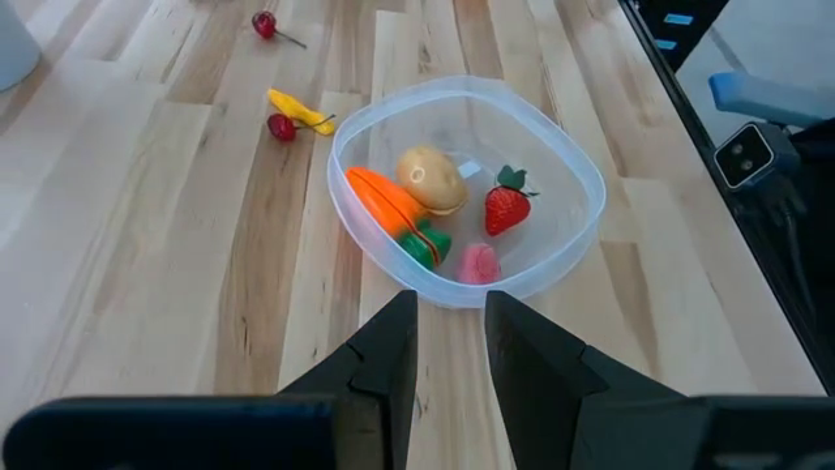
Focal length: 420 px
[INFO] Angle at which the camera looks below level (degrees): 56
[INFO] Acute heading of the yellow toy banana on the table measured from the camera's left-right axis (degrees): 25
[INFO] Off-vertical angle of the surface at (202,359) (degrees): 90
